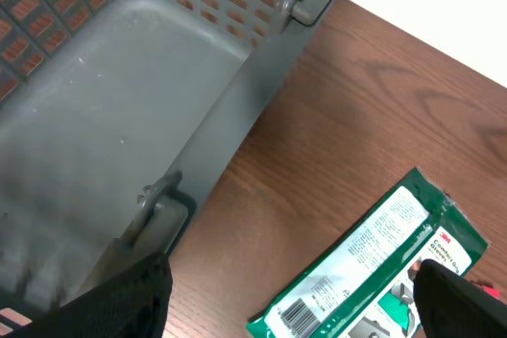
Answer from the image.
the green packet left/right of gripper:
right
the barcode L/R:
right
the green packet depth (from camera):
0.358 meters
